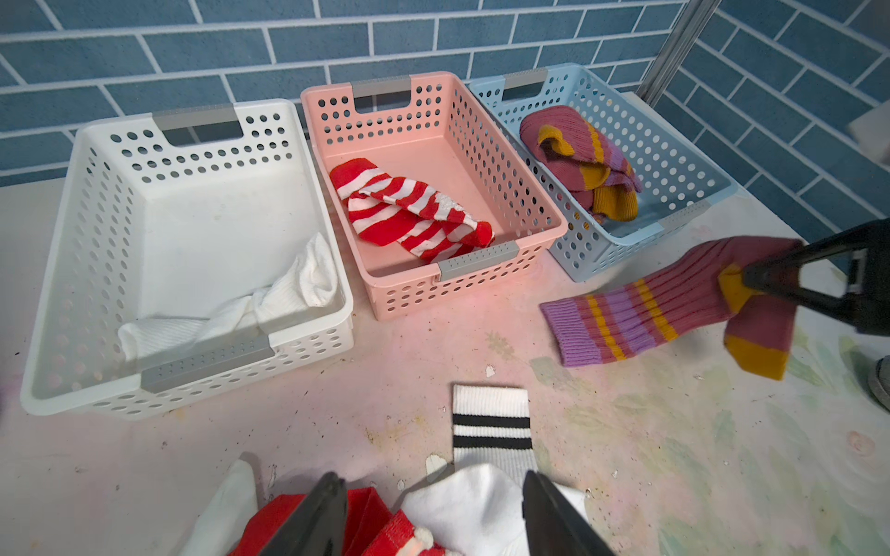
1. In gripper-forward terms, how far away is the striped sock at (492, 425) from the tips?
144 millimeters
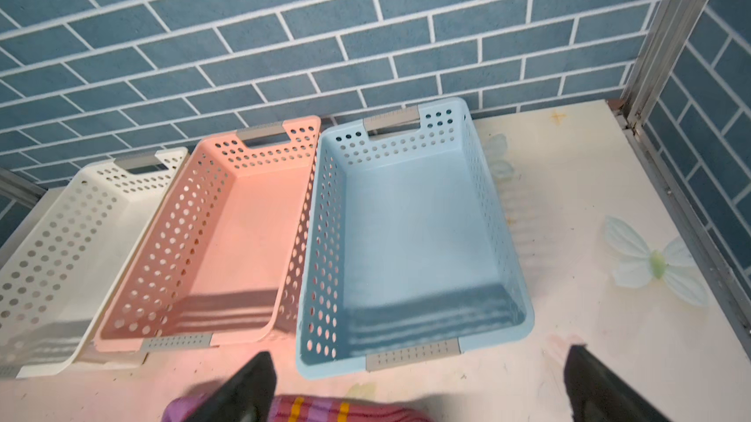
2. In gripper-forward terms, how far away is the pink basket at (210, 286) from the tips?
253 millimeters
